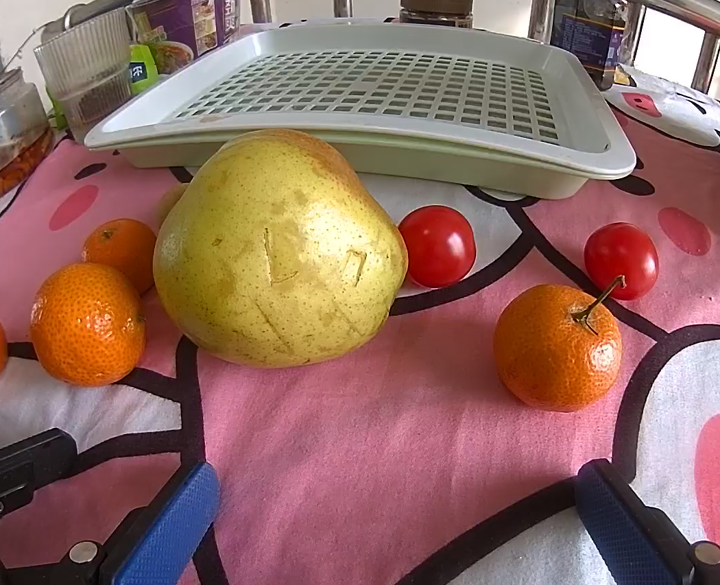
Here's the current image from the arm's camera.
| z offset the spot at pixel <406, 293> from the spot at pixel <170, 269> | 5 cm |
| camera-nearest of the spot at pixel <262, 39> and the spot at pixel <592, 101> | The spot at pixel <592, 101> |
| sensor-to-spot at pixel <426, 562> distance | 9 cm |
| viewer distance to the spot at pixel <105, 469> | 11 cm |
